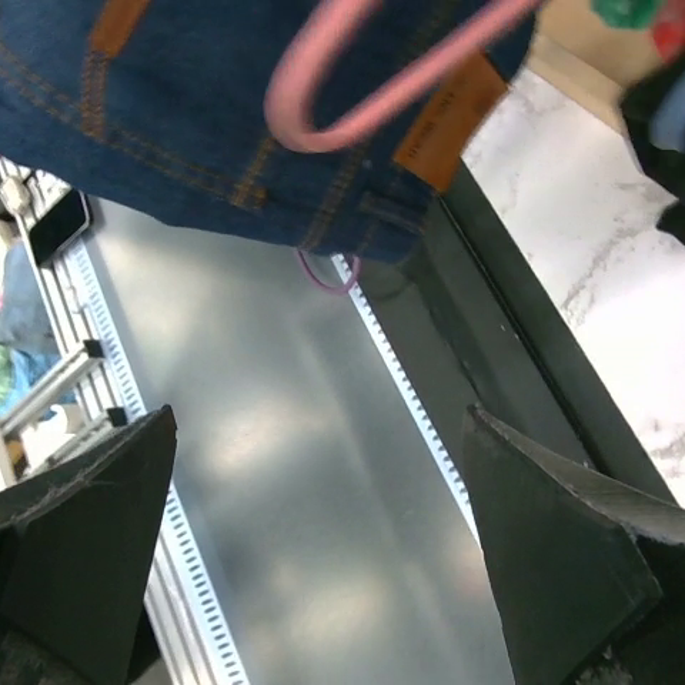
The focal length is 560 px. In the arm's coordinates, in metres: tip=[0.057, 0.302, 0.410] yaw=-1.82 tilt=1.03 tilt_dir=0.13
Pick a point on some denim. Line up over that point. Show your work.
Denim: pixel (156, 129)
Going straight down, the gripper lands at: (557, 390)
Offset right in the picture ≈ -0.080 m
Offset up in the picture ≈ 0.105 m
Picture right, in the arm's axes = (cos(yaw), sin(yaw)) = (cos(-1.82), sin(-1.82)) = (-0.247, -0.969)
Picture up, in the arm's axes = (-sin(yaw), cos(yaw)) = (0.969, -0.247)
Move = offset right × picture right + offset up × picture up = -0.080 × (-0.247, -0.969) + 0.105 × (0.969, -0.247) = (0.122, 0.052) m
New position = tip + move = (0.057, 0.302) + (0.122, 0.052) = (0.179, 0.354) m
Distance to move = √(0.122² + 0.052²) = 0.133 m
Lined up before the move (within 0.02 m)? 0.133 ≥ 0.02, so no
